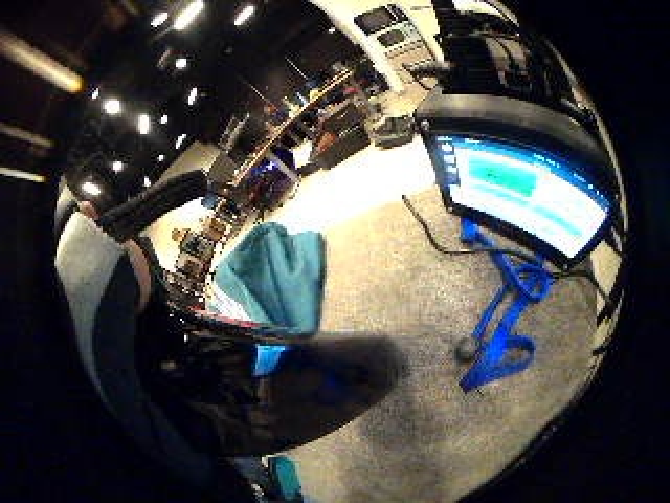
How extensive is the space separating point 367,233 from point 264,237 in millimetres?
160

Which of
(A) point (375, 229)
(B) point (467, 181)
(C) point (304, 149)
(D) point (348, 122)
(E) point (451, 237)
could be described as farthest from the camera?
(C) point (304, 149)

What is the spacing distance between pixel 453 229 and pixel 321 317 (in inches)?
6.52

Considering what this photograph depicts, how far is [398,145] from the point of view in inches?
41.95

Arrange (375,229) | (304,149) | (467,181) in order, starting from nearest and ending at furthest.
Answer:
(467,181)
(375,229)
(304,149)

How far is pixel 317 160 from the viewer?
58.22 inches

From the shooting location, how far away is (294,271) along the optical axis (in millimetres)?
201

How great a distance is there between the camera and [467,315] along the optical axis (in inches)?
3.48

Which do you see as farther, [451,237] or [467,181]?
[451,237]

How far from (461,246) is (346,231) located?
136mm

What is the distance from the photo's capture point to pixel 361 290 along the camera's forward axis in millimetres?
159

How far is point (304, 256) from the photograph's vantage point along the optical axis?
0.21m

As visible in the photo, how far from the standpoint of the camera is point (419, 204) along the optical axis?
6.17 inches

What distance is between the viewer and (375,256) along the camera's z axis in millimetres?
165

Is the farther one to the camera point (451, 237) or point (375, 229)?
point (375, 229)

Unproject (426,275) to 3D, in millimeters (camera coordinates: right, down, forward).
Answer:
(74, 29, 124)

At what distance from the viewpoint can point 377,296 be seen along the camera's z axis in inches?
5.68

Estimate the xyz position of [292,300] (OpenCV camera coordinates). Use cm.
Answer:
(-5.9, 7.2, 18.3)

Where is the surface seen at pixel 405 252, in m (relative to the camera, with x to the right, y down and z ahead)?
(0.063, 0.010, 0.146)

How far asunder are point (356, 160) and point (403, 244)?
1442 millimetres

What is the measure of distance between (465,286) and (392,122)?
1538 millimetres

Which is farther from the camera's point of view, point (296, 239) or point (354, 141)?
point (354, 141)

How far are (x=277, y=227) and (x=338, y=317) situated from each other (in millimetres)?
192
